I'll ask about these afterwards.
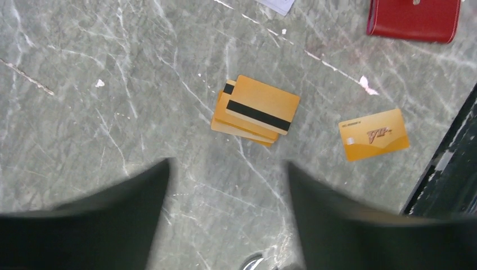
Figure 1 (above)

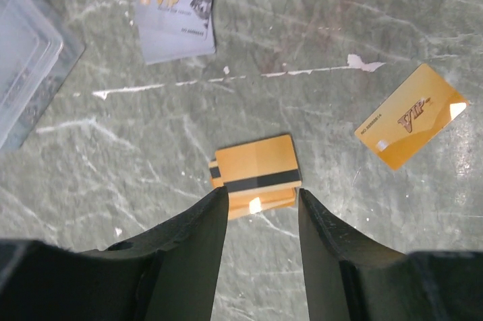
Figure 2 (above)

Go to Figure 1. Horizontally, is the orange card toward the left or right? right
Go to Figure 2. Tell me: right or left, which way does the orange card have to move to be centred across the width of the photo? left
